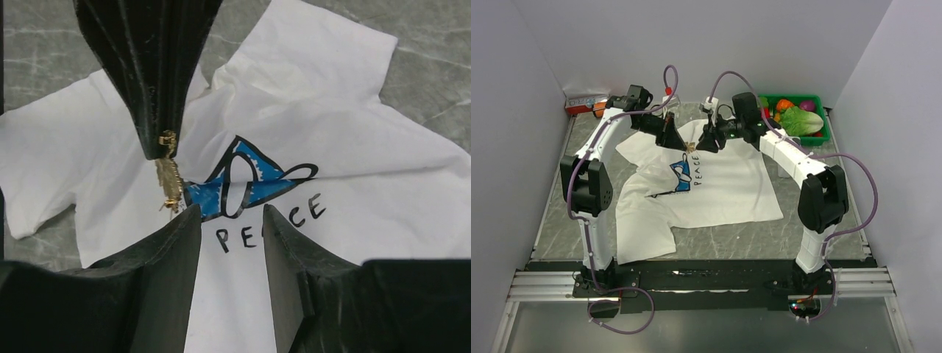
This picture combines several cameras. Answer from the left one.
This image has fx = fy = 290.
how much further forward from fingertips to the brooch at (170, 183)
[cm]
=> 0.9 centimeters along the approach axis.
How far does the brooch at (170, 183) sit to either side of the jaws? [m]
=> Roughly 0.031 meters left.
